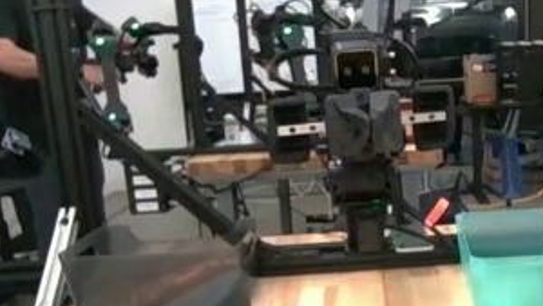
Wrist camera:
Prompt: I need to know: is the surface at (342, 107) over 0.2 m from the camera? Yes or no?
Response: Yes

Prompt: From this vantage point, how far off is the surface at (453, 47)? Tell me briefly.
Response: Along the camera's viewing axis, the surface at (453, 47) is 491 cm out.

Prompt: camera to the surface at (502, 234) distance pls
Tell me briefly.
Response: The surface at (502, 234) is at a depth of 70 cm.

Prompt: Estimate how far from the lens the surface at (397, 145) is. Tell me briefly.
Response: The surface at (397, 145) lies at roughly 58 cm from the camera.

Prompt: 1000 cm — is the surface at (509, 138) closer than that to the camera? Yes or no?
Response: Yes

